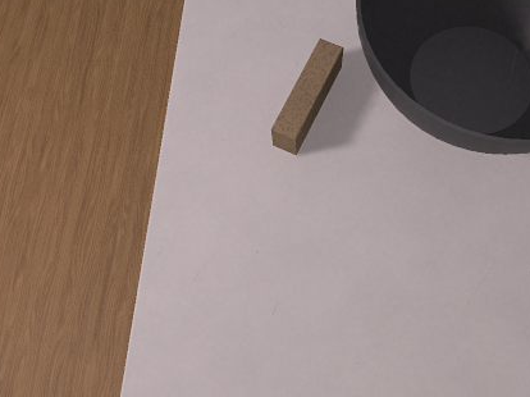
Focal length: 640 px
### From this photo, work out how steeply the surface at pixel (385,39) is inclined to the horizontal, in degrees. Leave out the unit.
59

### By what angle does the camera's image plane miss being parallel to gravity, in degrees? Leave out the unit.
72

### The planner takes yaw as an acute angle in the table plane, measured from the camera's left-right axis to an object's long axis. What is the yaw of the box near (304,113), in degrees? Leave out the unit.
63

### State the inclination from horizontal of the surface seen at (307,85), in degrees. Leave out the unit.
0

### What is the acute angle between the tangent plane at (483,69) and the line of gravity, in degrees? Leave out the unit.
90

